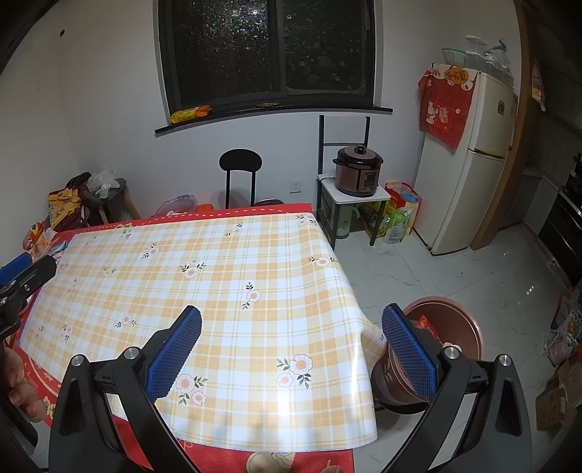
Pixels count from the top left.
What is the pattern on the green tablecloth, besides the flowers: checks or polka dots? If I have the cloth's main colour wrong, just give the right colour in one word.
White
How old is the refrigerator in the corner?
Can't tell from the photo
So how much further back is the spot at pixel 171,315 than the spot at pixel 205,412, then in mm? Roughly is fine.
146
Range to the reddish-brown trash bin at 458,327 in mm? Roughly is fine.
420
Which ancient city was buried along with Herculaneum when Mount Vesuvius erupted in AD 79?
Pompeii
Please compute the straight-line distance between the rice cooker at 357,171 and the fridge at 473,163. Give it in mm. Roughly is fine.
760
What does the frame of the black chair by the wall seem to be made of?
Metal, by the look of it
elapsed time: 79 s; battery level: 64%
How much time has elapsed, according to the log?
79 seconds
